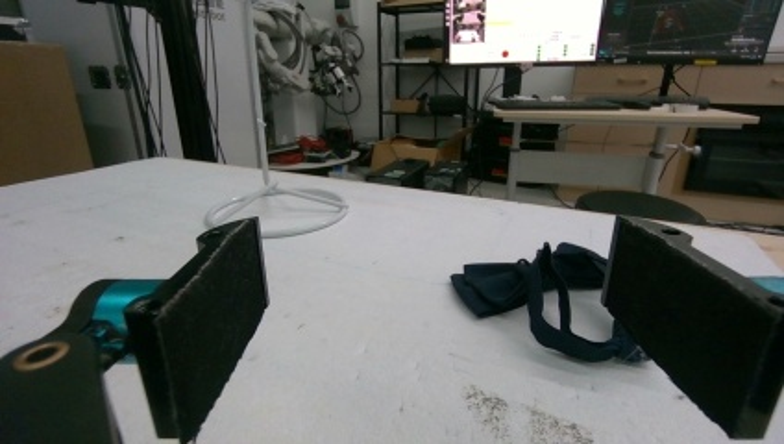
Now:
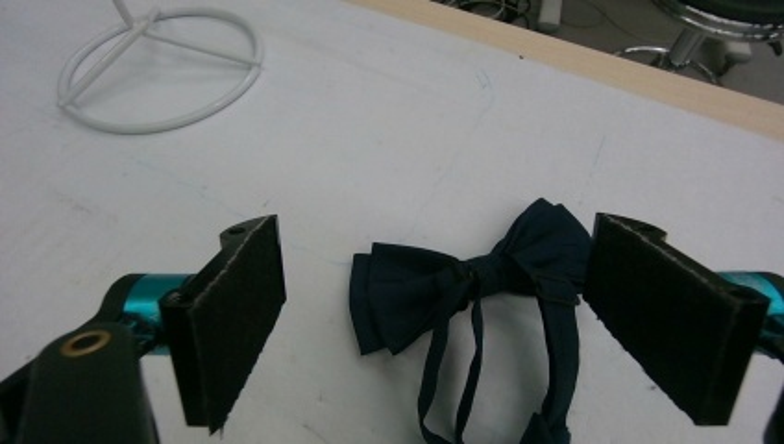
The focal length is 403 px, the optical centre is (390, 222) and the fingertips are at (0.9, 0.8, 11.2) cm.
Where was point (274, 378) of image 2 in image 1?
[416, 334]
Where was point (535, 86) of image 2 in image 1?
[536, 212]
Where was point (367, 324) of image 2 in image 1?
[477, 299]
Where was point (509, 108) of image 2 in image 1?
[523, 221]
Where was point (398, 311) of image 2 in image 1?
[496, 289]
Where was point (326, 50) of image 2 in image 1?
[389, 203]
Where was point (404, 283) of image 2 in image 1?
[495, 275]
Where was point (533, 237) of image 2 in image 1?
[564, 261]
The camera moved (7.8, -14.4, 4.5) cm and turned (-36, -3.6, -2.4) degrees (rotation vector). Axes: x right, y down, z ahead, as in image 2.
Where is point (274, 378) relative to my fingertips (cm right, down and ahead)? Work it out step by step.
Same point in image 1: (416, 334)
Lens distortion: small
With the camera's turn undone = (416, 334) rotated by (36, 3.6, 2.4) degrees = (444, 73)
Parallax in y = 73 - 378 = -305 px
Pixels from centre = 73 - 222 = -149 px
Depth = (focal length · move down - pixels from centre · move ahead) / parallax = (403 · (-14.4) - (-149) · 4.5) / (-305) = (-5803.2 - (-670.5)) / (-305) = -5132.7 / (-305) = 16.8 cm
Right of the camera = (x - centre x) · depth / focal length = (274 - 390) · 16.8 / 403 = -4.8 cm
Down from the camera = (y - centre y) · depth / focal length = (378 - 222) · 16.8 / 403 = 6.5 cm
From the fingertips = (right, down, depth) - fingertips = (-4.8, 6.5, 16.8) - (0.9, 0.8, 11.2) = (-5.7, 5.7, 5.6) cm
Would closing now pinch that exact spot? no
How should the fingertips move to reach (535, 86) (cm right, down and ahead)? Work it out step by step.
Same point in image 1: (536, 212)
Lens distortion: small
With the camera's turn undone = (536, 212) rotated by (36, 3.6, 2.4) degrees = (615, -82)
Parallax in y = -82 - 86 = -168 px
Pixels from centre = -82 - 222 = -304 px
Depth = (focal length · move down - pixels from centre · move ahead) / parallax = (403 · (-14.4) - (-304) · 4.5) / (-168) = (-5803.2 - (-1368)) / (-168) = -4435.2 / (-168) = 26.4 cm
Right of the camera = (x - centre x) · depth / focal length = (535 - 390) · 26.4 / 403 = 9.5 cm
Down from the camera = (y - centre y) · depth / focal length = (86 - 222) · 26.4 / 403 = -8.9 cm
From the fingertips = (right, down, depth) - fingertips = (9.5, -8.9, 26.4) - (0.9, 0.8, 11.2) = (8.6, -9.7, 15.2) cm
Would closing now pinch that exact spot? no
